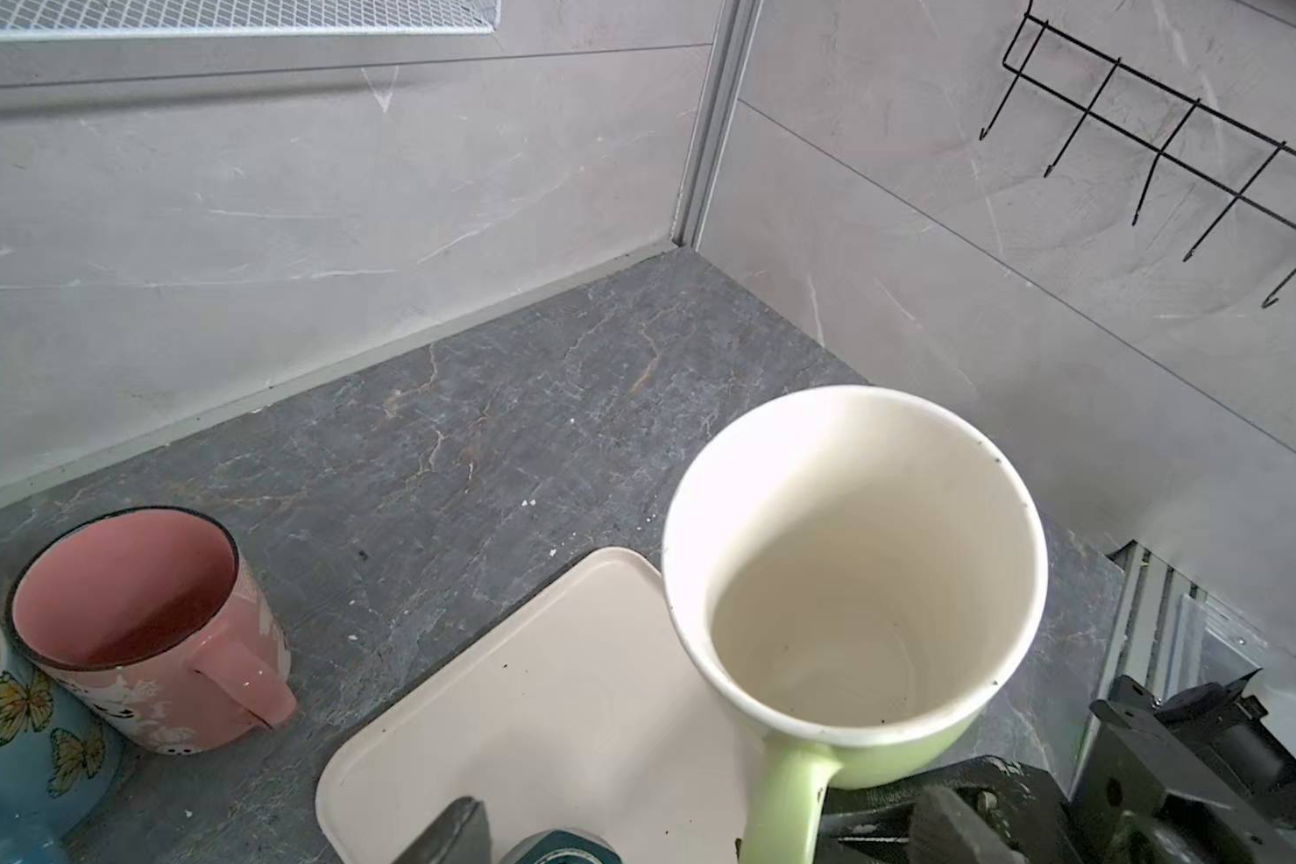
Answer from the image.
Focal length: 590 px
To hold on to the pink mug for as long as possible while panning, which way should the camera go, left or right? left
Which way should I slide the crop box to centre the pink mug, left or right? left
